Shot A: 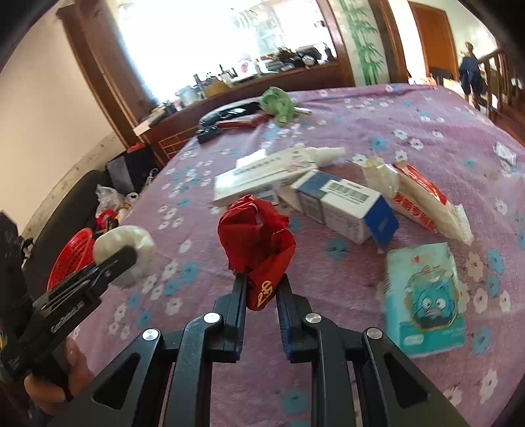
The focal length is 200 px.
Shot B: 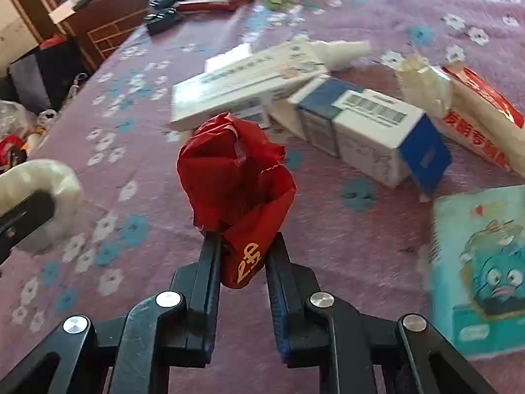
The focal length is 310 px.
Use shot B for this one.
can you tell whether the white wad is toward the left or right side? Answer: left
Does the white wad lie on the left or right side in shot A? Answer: left
